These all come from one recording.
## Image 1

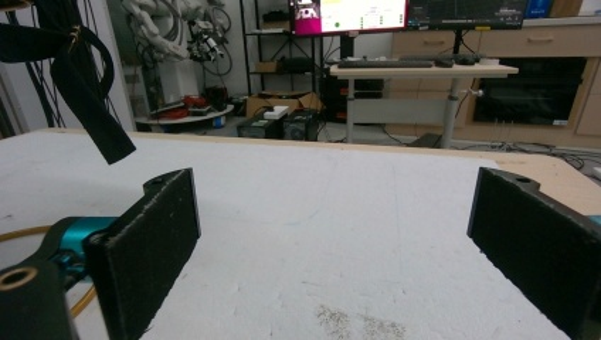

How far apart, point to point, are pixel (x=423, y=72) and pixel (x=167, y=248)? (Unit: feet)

Approximately 4.8 feet

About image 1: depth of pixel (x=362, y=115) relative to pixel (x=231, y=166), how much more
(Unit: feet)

Approximately 4.8 feet

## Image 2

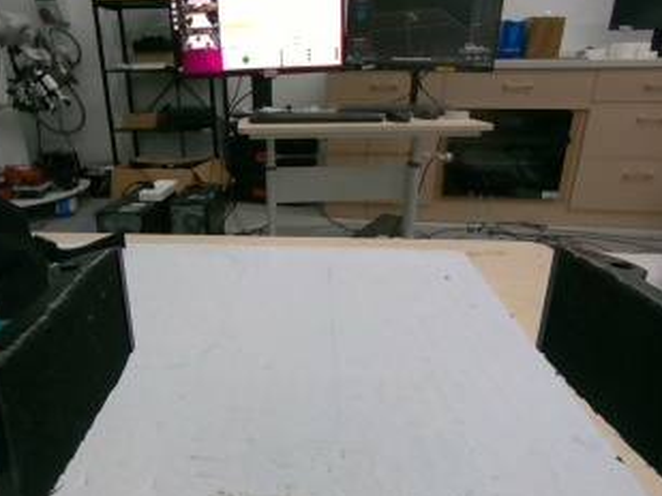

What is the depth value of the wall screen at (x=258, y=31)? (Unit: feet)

Approximately 5.4 feet

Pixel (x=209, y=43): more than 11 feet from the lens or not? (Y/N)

N

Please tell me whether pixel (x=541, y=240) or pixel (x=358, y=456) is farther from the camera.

Pixel (x=541, y=240)

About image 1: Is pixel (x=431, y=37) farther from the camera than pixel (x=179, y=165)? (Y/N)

Y

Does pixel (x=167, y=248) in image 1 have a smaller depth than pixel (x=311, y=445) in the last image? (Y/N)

Y

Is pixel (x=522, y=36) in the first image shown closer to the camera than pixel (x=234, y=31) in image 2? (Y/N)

N

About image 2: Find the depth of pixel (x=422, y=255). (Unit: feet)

Approximately 1.4 feet

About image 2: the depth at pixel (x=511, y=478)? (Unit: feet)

Approximately 0.7 feet

